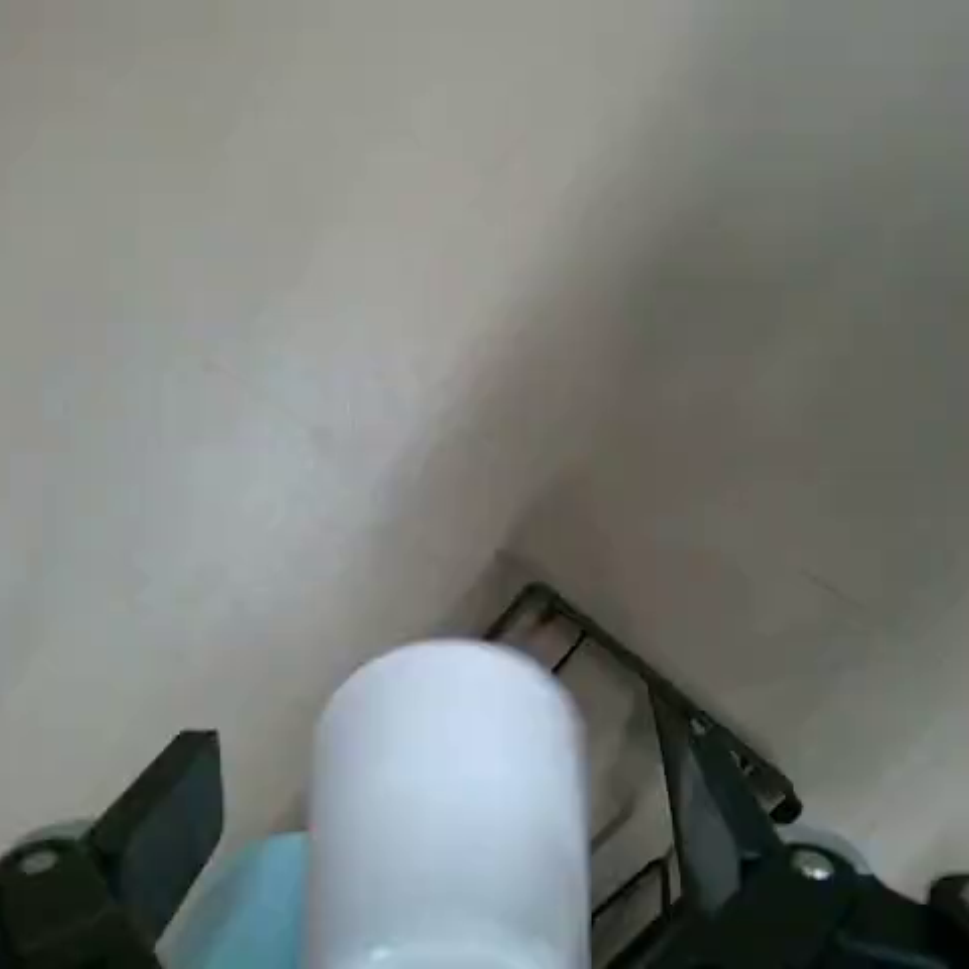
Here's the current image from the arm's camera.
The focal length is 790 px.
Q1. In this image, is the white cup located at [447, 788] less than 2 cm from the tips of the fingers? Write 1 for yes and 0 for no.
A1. 1

